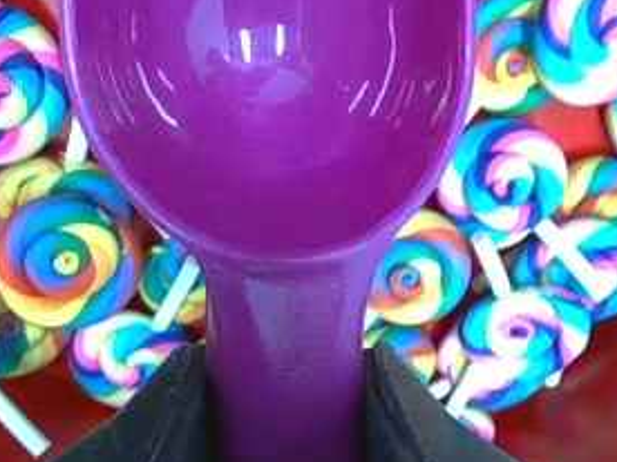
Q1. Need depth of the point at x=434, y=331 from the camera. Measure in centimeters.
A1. 19.2

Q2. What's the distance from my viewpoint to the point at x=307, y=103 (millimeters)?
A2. 134

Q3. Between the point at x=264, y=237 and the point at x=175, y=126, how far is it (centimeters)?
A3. 2.3

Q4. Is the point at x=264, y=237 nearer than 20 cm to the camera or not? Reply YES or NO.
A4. YES.

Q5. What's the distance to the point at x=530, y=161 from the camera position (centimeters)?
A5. 16.9

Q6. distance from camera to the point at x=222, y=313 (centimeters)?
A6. 12.0

